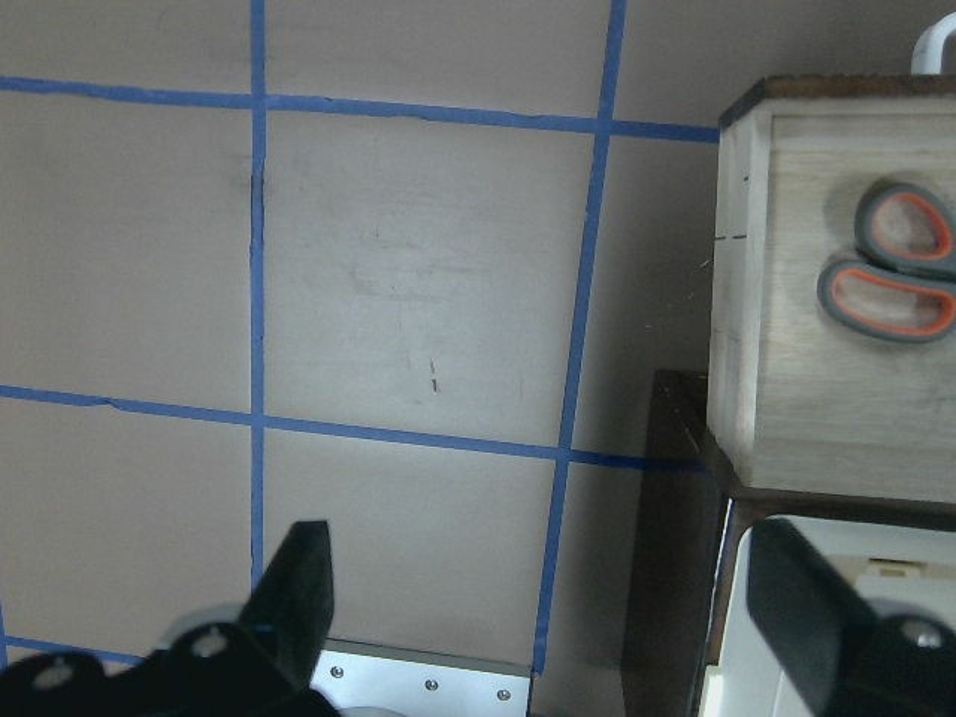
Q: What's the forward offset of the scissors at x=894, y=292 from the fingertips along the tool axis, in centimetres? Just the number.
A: 21.7
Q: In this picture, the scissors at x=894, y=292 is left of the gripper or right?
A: right
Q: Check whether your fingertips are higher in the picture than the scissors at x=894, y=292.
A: no
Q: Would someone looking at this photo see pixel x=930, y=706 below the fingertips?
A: yes
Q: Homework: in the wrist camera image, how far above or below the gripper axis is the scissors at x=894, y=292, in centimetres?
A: up: 2.9
